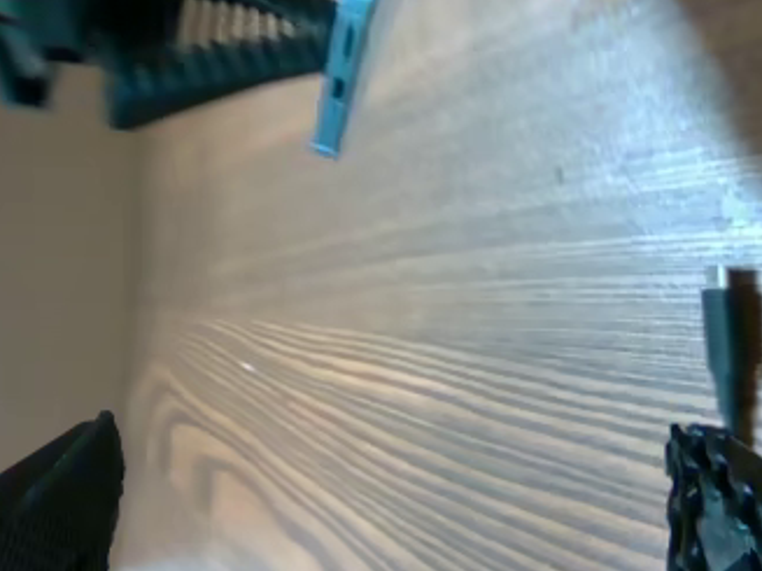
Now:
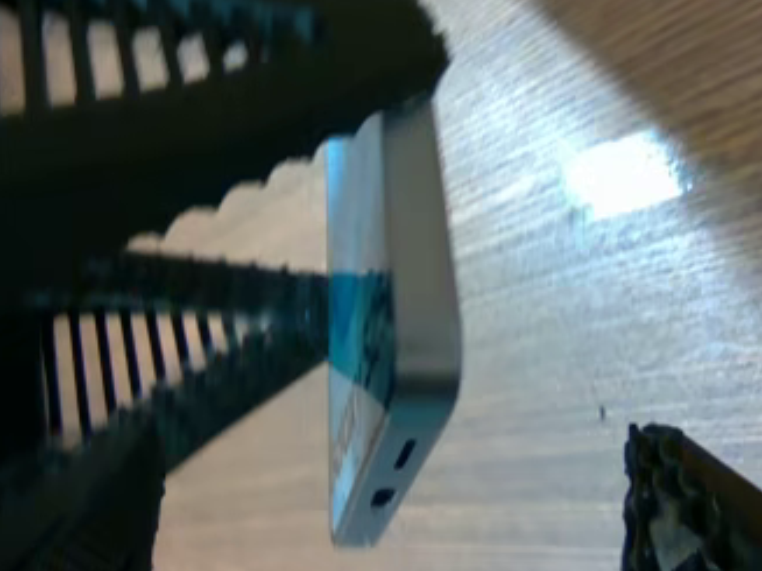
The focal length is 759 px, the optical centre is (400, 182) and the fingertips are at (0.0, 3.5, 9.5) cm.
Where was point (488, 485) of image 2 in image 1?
[469, 237]
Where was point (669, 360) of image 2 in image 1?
[611, 131]
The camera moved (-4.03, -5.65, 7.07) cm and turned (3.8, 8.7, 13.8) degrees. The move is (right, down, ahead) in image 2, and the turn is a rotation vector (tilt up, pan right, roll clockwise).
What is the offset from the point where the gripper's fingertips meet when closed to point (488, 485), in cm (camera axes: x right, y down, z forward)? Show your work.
In image 1: (469, 237)
Lens distortion: small
Without the rotation = (469, 237) rotated by (-3.8, -8.7, -13.8) degrees = (372, 283)
Shift in y = 283 - 485 = -202 px
Pixels from centre = 283 - 182 = 101 px
Depth = (focal length * move down - pixels from centre * move ahead) / shift = (759 * (-5.65) - 101 * 7.07) / (-202) = (-4288.35 - 714.07) / (-202) = -5002.42 / (-202) = 24.8 cm
Right of the camera = (x - centre x) * depth / focal length = (488 - 400) * 24.8 / 759 = 2.9 cm
Down from the camera = (y - centre y) * depth / focal length = (485 - 182) * 24.8 / 759 = 9.9 cm
Offset = (right, down, depth) - fingertips = (2.9, 9.9, 24.8) - (0.0, 3.5, 9.5) = (2.9, 6.4, 15.3) cm
Between the fingers? no
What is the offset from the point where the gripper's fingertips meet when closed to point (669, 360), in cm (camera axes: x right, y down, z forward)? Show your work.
In image 1: (611, 131)
Lens distortion: small
Without the rotation = (611, 131) rotated by (-3.8, -8.7, -13.8) degrees = (480, 148)
Shift in y = 148 - 360 = -212 px
Pixels from centre = 148 - 182 = -34 px
Depth = (focal length * move down - pixels from centre * move ahead) / shift = (759 * (-5.65) - (-34) * 7.07) / (-212) = (-4288.35 - (-240.38)) / (-212) = -4047.97 / (-212) = 19.1 cm
Right of the camera = (x - centre x) * depth / focal length = (669 - 400) * 19.1 / 759 = 6.8 cm
Down from the camera = (y - centre y) * depth / focal length = (360 - 182) * 19.1 / 759 = 4.5 cm
Offset = (right, down, depth) - fingertips = (6.8, 4.5, 19.1) - (0.0, 3.5, 9.5) = (6.8, 1.0, 9.6) cm
Between the fingers? no
